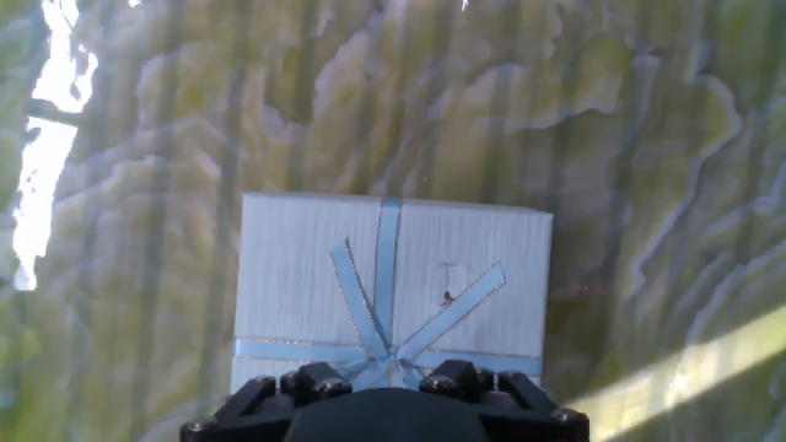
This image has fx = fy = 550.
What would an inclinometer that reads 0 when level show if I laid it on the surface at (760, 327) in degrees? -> 0
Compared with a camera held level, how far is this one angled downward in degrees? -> 86
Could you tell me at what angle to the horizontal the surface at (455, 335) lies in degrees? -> 2
